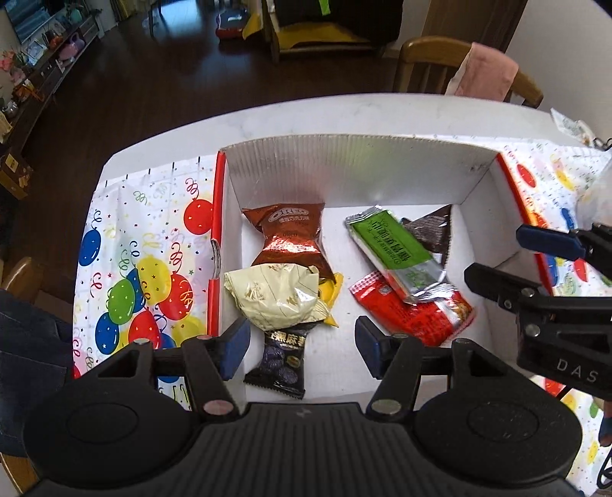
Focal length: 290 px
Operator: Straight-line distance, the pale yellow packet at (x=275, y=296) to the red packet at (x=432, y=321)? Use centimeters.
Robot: 14.8 cm
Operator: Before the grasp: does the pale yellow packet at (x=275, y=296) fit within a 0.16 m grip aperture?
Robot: yes
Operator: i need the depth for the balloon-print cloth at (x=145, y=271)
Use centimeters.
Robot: 28.3 cm
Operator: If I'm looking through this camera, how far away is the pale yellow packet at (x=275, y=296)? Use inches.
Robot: 8.6 in
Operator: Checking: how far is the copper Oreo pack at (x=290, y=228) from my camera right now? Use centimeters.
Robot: 25.7 cm
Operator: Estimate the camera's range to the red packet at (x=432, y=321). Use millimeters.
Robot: 243 mm
